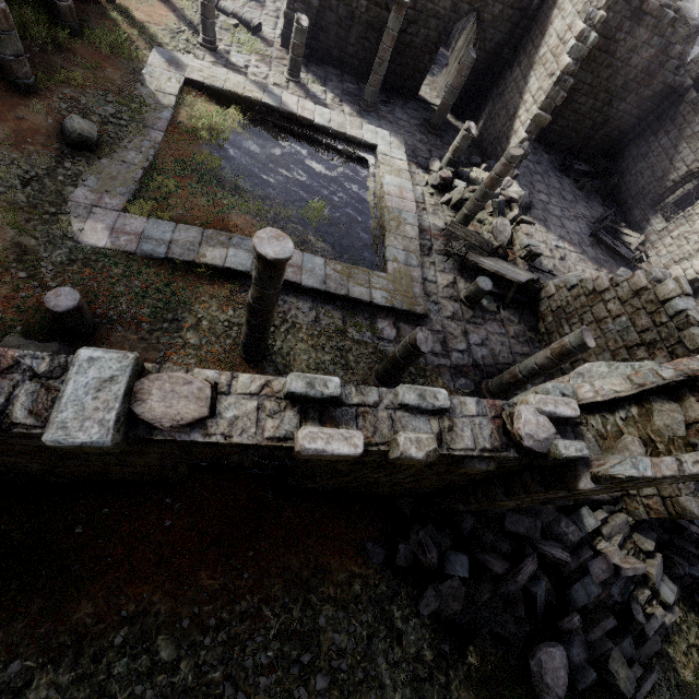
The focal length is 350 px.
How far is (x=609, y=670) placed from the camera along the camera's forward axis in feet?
23.3

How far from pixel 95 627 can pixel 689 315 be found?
13117mm

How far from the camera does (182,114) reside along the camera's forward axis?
11.8m

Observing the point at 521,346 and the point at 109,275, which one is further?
the point at 521,346

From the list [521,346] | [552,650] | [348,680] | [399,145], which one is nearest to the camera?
[348,680]

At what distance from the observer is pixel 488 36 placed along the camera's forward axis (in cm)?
1625

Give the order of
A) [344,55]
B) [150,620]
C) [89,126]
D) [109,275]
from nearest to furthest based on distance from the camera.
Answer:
[150,620], [109,275], [89,126], [344,55]

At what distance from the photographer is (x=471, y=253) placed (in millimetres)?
12984

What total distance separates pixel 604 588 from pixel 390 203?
12.4 meters

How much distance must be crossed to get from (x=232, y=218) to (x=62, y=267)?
446cm

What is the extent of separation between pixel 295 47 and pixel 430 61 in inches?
278

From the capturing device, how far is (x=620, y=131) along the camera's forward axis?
65.9ft

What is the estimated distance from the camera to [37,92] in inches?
375

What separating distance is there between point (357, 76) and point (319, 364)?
54.6 feet

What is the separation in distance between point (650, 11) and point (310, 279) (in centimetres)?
2027

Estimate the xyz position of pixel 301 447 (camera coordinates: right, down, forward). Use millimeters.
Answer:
(-431, 886, 3168)

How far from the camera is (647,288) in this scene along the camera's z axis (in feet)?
30.4

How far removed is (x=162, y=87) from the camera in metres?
11.8

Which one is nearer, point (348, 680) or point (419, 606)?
point (348, 680)

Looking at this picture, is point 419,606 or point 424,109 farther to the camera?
point 424,109

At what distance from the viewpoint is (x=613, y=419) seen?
15.2 ft

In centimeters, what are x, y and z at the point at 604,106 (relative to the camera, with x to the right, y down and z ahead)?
(1381, -1316, 1892)

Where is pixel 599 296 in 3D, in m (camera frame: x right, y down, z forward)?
(7.50, -1.59, 10.51)
